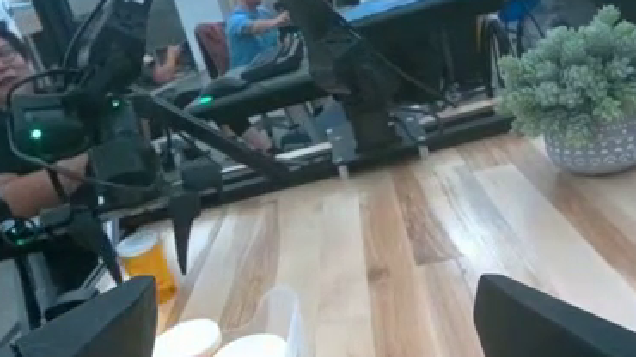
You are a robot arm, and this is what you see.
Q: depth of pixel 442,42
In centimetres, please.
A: 132.0 cm or so.
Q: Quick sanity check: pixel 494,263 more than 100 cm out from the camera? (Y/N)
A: N
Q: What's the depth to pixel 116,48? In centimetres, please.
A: Around 54.7 cm.
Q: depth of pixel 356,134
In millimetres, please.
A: 763 mm or so.
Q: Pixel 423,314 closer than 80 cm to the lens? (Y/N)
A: Y
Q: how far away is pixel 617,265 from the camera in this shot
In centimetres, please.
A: Close to 41.4 cm.
